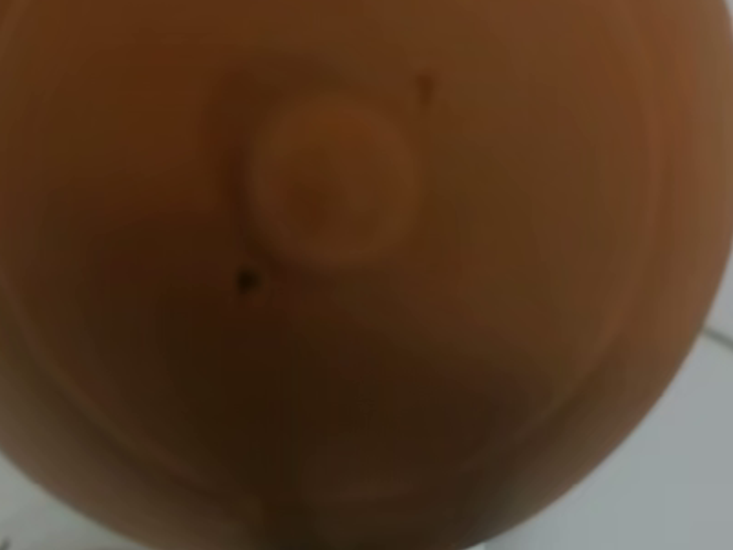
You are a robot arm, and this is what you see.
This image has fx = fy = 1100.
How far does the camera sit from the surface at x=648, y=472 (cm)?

43 centimetres.

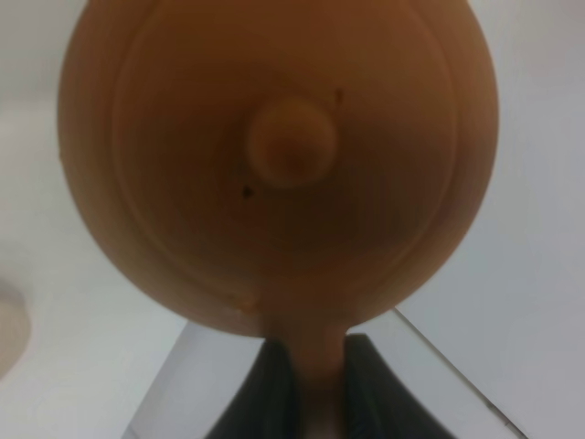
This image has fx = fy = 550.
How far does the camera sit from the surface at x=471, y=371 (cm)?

34 centimetres.

